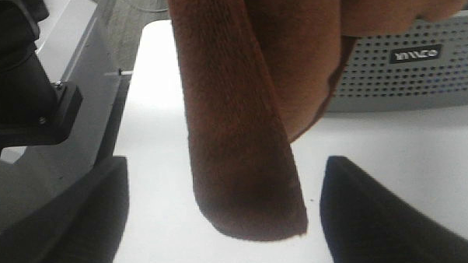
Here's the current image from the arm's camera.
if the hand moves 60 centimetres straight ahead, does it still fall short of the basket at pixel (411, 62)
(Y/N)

N

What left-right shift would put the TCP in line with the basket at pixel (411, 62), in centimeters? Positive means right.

22.3

